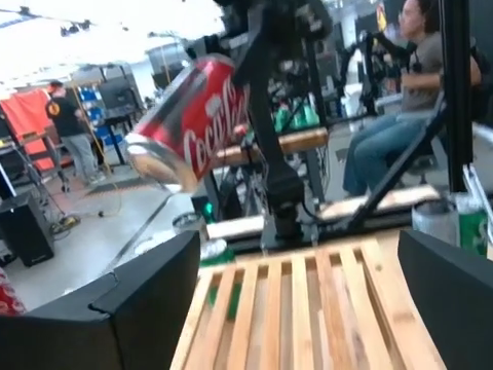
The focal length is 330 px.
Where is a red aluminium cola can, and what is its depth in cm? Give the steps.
Pixel: (184, 130)
Opposite edges: (162, 98), (223, 147)
Span in pixels = sqrt((223 - 162)^2 + (147 - 98)^2) = 78 px
Actual span ≈ 6.2 cm
Depth = focal length * actual span / span in pixels = 330 * 6.2 / 78 = 26.2 cm
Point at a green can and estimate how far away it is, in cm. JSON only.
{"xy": [471, 214], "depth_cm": 47.9}
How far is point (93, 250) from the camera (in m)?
3.048
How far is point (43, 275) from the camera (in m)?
2.769
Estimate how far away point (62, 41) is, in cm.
446.2
